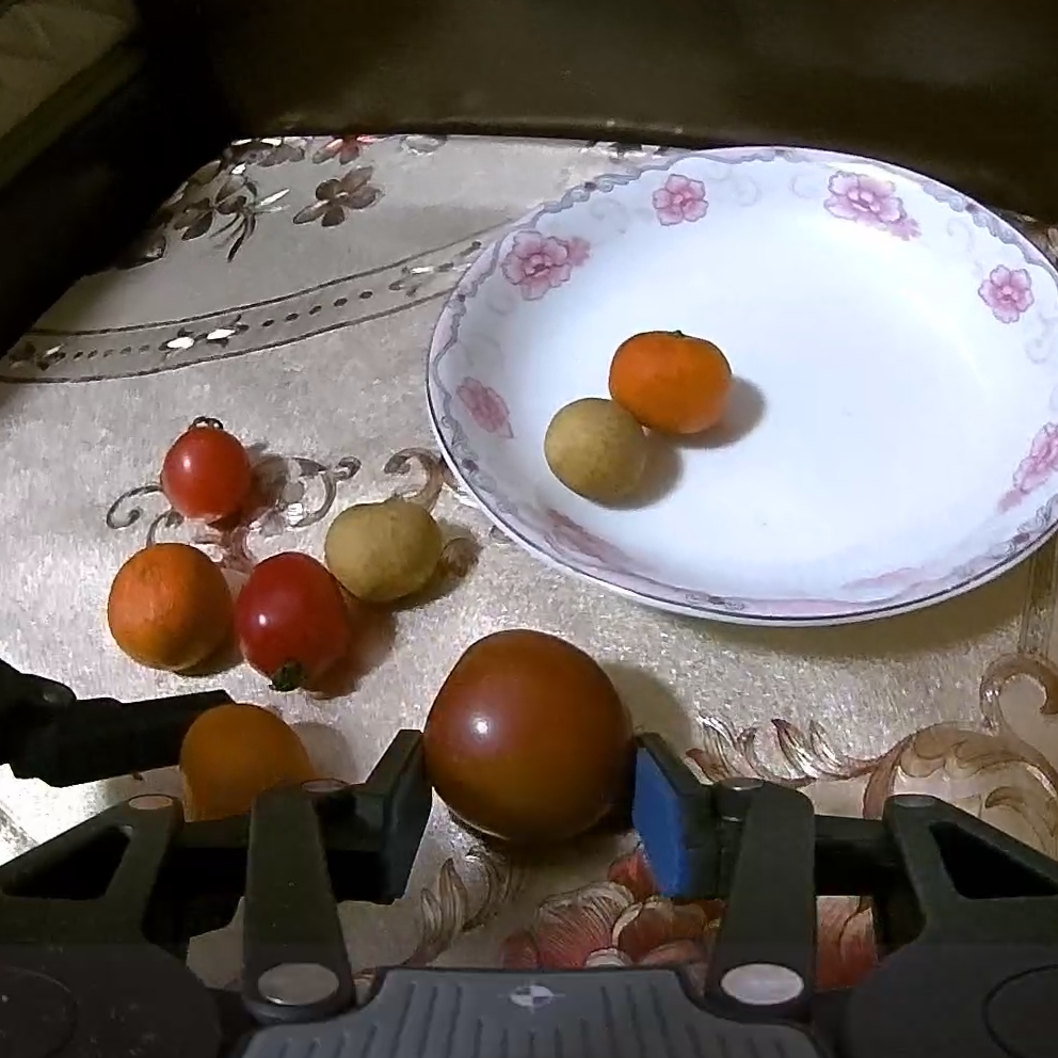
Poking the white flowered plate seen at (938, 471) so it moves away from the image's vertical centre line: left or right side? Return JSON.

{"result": "left"}

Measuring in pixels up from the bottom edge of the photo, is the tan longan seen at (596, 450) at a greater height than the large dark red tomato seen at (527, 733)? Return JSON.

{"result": "yes"}

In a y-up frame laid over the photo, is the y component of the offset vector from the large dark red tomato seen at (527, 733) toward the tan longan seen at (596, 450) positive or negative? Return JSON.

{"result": "positive"}

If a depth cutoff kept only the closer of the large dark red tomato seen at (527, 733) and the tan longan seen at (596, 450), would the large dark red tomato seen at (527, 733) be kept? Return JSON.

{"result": "yes"}

